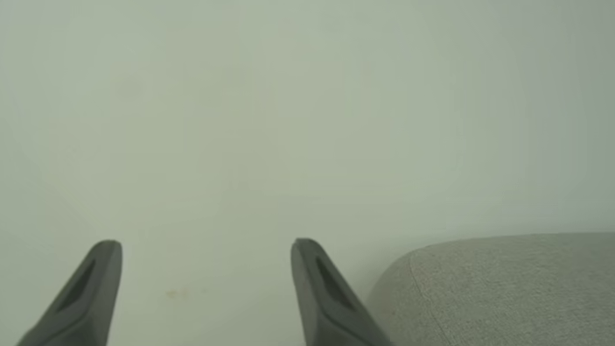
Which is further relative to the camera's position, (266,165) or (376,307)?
(266,165)

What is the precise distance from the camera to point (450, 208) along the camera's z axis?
1.836 ft

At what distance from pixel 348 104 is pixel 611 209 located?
33.7 centimetres

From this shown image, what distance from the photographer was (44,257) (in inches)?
21.50

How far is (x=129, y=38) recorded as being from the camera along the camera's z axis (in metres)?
0.47

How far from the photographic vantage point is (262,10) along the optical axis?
1.549ft

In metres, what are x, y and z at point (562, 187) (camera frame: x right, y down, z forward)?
(0.290, 0.020, 0.558)

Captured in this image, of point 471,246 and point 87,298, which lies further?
point 471,246

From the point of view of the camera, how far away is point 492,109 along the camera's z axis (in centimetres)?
52.2

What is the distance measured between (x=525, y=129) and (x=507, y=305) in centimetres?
23.7

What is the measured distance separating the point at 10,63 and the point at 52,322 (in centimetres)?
50.7

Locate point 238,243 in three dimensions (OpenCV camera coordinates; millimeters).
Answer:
(-87, 92, 560)

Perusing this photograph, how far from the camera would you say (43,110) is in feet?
1.59

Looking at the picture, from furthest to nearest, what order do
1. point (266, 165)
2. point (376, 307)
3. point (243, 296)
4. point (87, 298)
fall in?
point (243, 296) → point (266, 165) → point (376, 307) → point (87, 298)

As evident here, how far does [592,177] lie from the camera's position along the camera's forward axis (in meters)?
0.56

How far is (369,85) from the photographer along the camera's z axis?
505 millimetres

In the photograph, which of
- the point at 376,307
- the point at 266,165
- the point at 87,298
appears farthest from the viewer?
the point at 266,165

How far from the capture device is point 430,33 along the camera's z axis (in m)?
0.49

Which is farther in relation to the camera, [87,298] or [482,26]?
[482,26]

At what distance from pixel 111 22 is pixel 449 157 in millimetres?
400

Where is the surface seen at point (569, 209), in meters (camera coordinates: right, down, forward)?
(0.305, 0.047, 0.568)

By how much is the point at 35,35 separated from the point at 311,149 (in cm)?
33.3

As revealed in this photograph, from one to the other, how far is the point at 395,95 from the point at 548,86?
154mm
